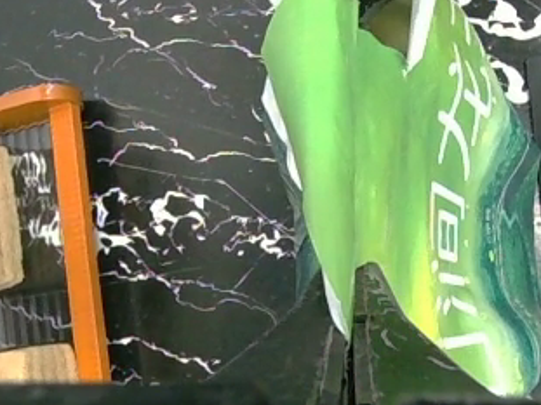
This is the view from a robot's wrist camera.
How far is the rack near (66, 223) from where the picture was taken?
[1] 47.0 centimeters
[2] 26.3 centimeters
Answer: 1
How far away does the spot at pixel (136, 42) sit from the point where this was shot?
[1] 33.2 centimeters
[2] 49.6 centimeters
Answer: 2
In this picture, how far from the camera is the spot at pixel (213, 315)?
[1] 88.3 centimeters
[2] 45.3 centimeters
Answer: 2
what depth is the spot at pixel (79, 346) at
[1] 45.5 centimeters
[2] 21.0 centimeters
Answer: 1
